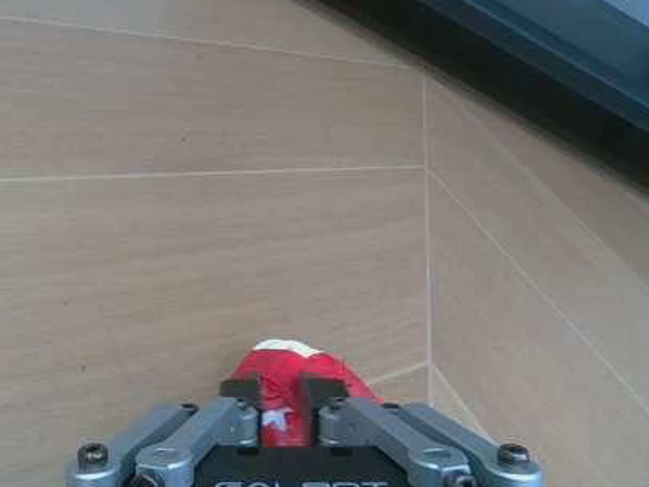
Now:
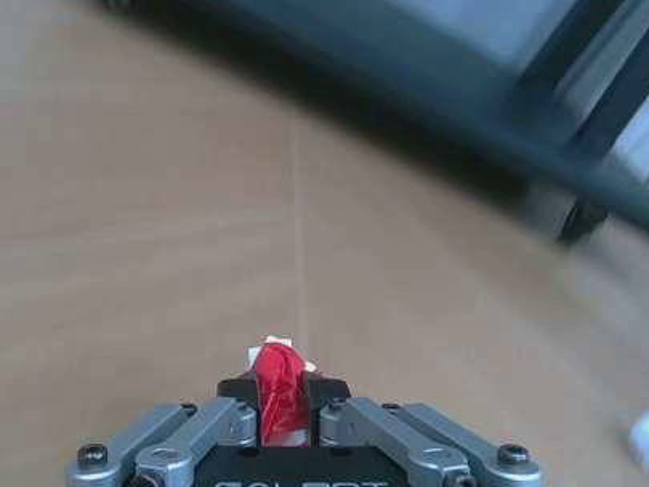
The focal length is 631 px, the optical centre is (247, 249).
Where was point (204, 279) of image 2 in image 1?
[332, 223]
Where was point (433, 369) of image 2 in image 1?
[559, 336]
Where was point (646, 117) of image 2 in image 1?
out of view
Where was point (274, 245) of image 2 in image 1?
[401, 198]
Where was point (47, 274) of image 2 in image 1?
[187, 203]
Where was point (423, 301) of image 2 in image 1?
[551, 269]
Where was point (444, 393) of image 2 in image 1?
[569, 361]
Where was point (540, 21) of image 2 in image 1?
out of view
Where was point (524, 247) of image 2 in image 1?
out of view
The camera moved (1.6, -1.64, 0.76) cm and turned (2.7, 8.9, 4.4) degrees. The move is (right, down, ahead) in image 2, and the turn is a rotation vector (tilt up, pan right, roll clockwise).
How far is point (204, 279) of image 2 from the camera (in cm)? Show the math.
Same point in image 1: (332, 223)
Lens distortion: small
Without the rotation = (332, 223) rotated by (-2.7, -8.9, -4.4) degrees = (232, 250)
Disparity in y = 250 - 279 = -29 px
Pixels from centre = 250 - 249 = 1 px
Depth = (focal length * move down - pixels from centre * move ahead) / disparity = (631 * (-1.64) - 1 * 0.76) / (-29) = (-1034.84 - 0.76) / (-29) = -1035.6 / (-29) = 35.7 cm
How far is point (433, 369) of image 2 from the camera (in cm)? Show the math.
Same point in image 1: (559, 336)
Lens distortion: small
Without the rotation = (559, 336) rotated by (-2.7, -8.9, -4.4) degrees = (453, 341)
Disparity in y = 341 - 369 = -28 px
Pixels from centre = 341 - 249 = 92 px
Depth = (focal length * move down - pixels from centre * move ahead) / disparity = (631 * (-1.64) - 92 * 0.76) / (-28) = (-1034.84 - 69.92) / (-28) = -1104.76 / (-28) = 39.5 cm
